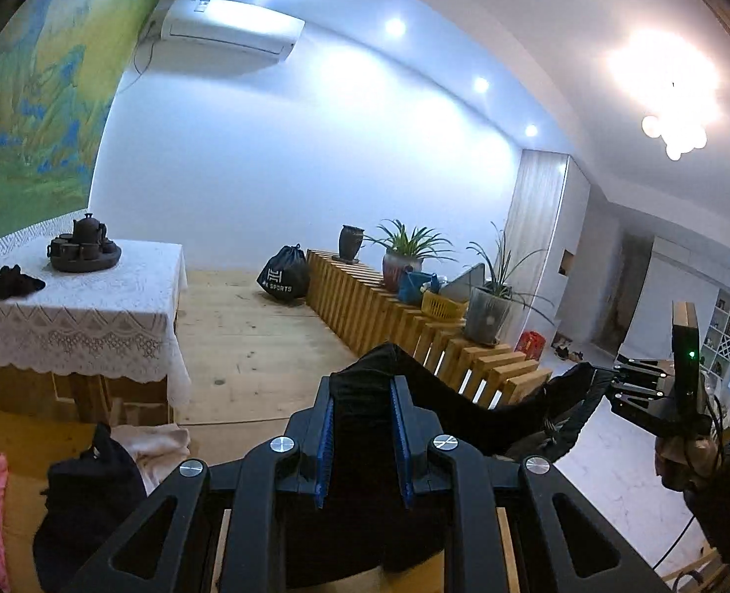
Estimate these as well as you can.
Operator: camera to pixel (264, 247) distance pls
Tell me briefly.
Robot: 1.89 m.
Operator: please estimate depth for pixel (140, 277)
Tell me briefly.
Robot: Estimated at 0.60 m.
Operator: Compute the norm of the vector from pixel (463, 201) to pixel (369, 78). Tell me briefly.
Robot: Somewhere around 1.41 m.
